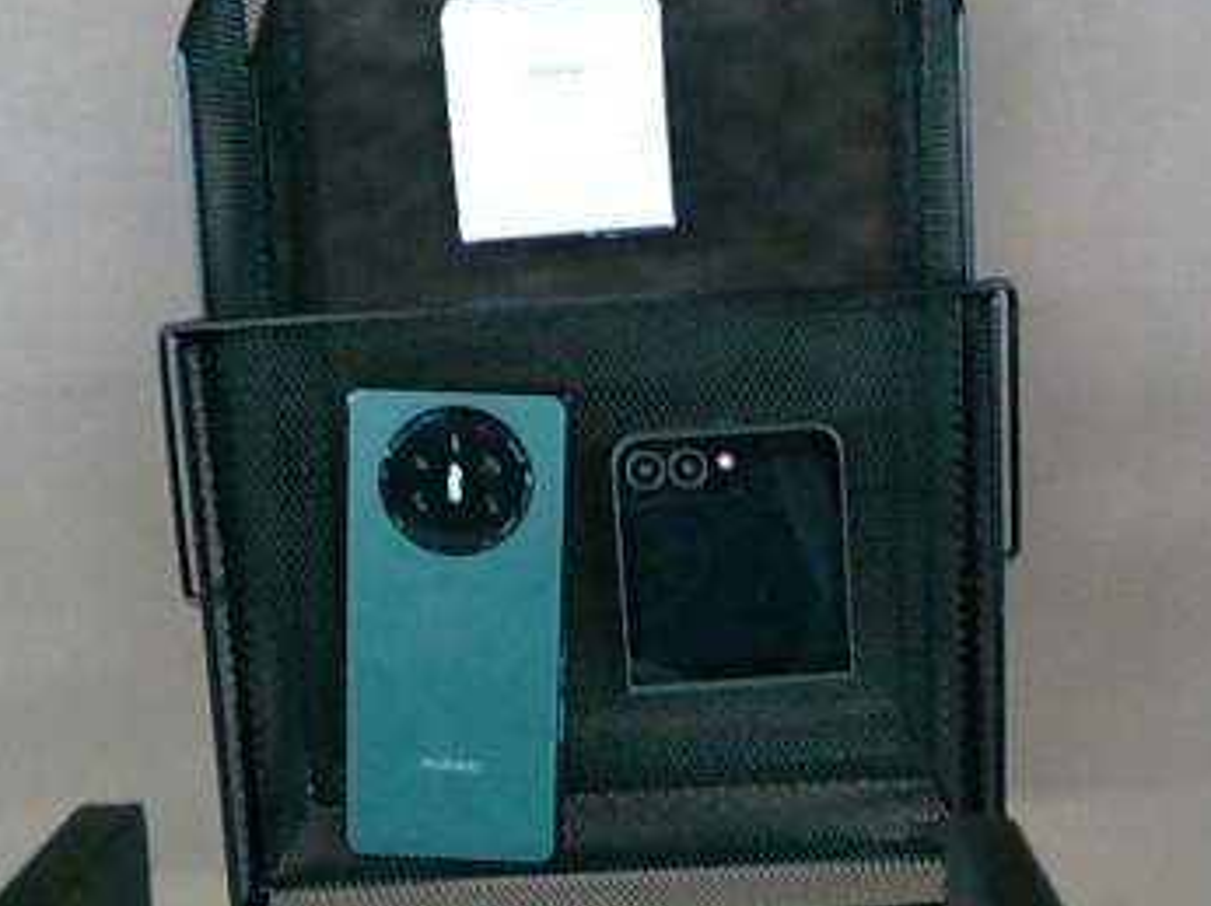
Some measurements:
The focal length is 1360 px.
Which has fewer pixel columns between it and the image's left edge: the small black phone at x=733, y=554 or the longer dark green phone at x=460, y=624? the longer dark green phone
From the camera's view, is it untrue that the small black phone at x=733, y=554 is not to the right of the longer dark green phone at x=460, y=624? yes
